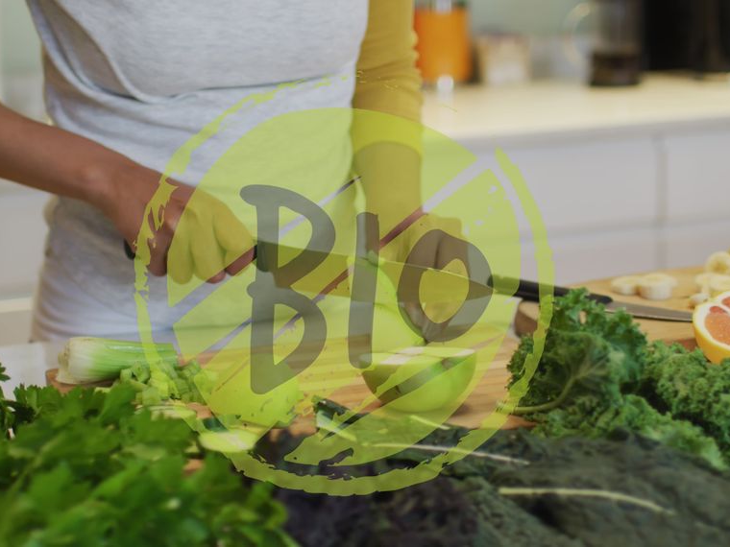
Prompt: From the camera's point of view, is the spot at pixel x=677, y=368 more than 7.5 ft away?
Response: No

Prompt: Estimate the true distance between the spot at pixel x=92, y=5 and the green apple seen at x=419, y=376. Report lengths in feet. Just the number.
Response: 1.4

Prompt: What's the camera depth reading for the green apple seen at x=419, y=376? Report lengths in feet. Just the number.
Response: 4.1

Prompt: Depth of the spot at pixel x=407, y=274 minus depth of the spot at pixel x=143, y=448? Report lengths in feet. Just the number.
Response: 0.8

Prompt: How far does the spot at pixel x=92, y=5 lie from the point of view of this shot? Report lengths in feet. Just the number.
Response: 4.6

